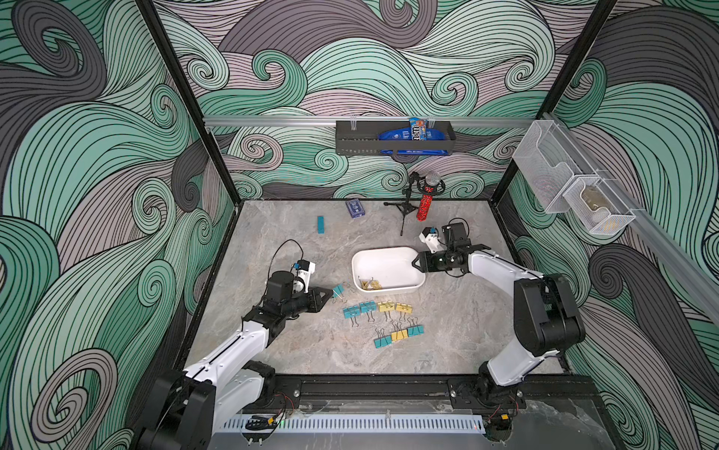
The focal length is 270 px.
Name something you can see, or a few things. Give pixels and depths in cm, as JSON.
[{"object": "red glitter microphone", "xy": [433, 178], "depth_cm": 92.0}, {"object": "black left corner post", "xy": [146, 6], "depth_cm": 71.3}, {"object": "blue card box", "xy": [356, 209], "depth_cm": 118.0}, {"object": "blue package in shelf", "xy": [404, 133], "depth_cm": 93.8}, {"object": "black microphone tripod stand", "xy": [411, 188], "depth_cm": 104.7}, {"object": "black corner frame post", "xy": [603, 9], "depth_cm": 71.6}]
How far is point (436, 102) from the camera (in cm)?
93.7
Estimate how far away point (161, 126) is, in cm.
80.0
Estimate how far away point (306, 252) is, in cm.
104.7
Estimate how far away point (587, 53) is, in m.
0.790
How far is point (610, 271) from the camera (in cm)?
72.2
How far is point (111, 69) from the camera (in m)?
0.632
